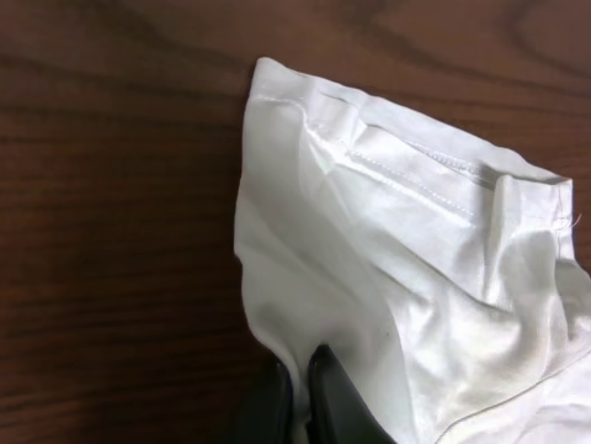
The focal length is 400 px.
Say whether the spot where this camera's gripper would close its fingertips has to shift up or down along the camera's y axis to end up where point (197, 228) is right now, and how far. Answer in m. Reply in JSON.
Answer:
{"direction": "up", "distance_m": 0.031}

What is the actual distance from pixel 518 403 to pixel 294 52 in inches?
7.02

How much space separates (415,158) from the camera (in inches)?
6.96

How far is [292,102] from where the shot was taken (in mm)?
165

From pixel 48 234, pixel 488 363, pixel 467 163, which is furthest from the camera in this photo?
pixel 467 163

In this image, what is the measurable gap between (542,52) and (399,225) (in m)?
0.150

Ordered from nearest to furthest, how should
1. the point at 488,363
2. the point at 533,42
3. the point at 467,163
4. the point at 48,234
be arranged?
1. the point at 48,234
2. the point at 488,363
3. the point at 467,163
4. the point at 533,42

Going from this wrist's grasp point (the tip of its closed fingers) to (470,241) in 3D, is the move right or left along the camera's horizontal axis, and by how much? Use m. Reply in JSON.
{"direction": "right", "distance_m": 0.078}

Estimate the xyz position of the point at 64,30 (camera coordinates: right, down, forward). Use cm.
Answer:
(-8.9, -7.4, 15.4)

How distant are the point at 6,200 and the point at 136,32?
0.081 meters

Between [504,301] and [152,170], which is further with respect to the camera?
[504,301]

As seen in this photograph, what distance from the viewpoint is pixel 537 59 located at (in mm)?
223

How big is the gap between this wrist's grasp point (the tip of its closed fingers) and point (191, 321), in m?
0.062

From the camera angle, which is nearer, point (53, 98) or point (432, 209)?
point (53, 98)

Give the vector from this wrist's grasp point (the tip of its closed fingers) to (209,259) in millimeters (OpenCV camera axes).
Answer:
(-33, -20, 55)

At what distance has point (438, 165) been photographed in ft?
0.593

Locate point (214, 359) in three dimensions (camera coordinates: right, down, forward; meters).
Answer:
(-0.029, 0.049, 0.143)

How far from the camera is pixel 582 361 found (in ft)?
0.580

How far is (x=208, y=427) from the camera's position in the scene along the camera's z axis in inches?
5.42

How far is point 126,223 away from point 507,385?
0.534ft

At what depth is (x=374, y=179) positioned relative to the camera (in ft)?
0.551

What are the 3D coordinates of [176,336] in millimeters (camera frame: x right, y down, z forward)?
(-42, 40, 141)

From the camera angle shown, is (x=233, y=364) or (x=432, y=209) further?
(x=432, y=209)

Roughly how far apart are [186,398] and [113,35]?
0.462ft

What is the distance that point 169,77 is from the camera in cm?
16.1

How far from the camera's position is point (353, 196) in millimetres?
163

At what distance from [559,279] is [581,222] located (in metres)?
0.043
